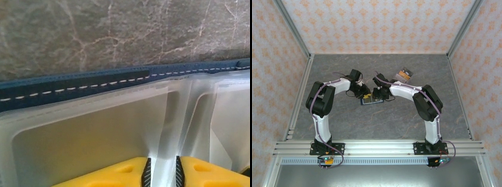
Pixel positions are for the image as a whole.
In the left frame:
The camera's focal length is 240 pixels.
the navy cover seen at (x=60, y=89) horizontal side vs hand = Left.
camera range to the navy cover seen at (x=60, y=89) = 2.4 inches.
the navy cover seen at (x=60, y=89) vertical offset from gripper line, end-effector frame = 1.7 inches up.
